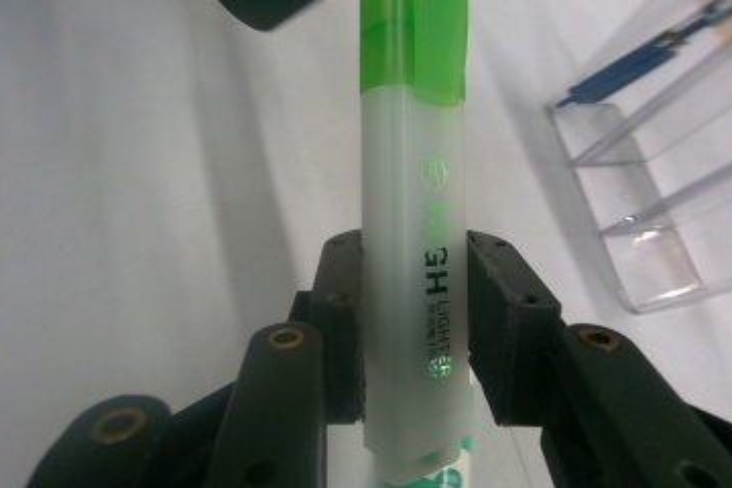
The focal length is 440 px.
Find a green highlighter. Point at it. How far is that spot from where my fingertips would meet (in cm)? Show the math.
Where the fingertips would meet: pixel (410, 269), depth ~ 11.2 cm
Green highlighter: pixel (413, 29), depth ~ 7.8 cm
Forward = object depth - fingertip depth = 7.8 - 11.2 = -3.4 cm
Right of the fingertips ~ -0.2 cm
Down from the fingertips ~ -4.4 cm
Straight-line distance = sqrt(forward**2 + right**2 + down**2) = sqrt((-3.4)**2 + (-0.2)**2 + (-4.4)**2) = 5.6 cm
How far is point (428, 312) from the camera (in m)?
0.081
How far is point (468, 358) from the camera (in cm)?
8.9
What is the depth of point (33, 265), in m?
0.148
